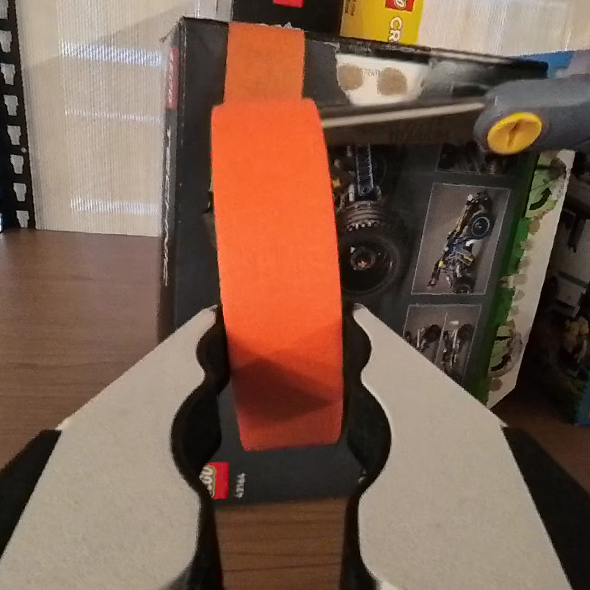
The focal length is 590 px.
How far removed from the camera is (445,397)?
99 millimetres

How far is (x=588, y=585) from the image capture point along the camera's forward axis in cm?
6.6

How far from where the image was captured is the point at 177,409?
0.096 metres

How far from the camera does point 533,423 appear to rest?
1.218 feet

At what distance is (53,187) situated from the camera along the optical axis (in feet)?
2.277

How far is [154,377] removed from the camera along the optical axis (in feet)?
0.345

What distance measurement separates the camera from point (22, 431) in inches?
11.94

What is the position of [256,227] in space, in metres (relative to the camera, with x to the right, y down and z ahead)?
(-0.008, -0.013, 0.126)

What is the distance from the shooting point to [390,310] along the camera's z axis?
0.246 m

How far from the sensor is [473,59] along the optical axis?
0.226 metres
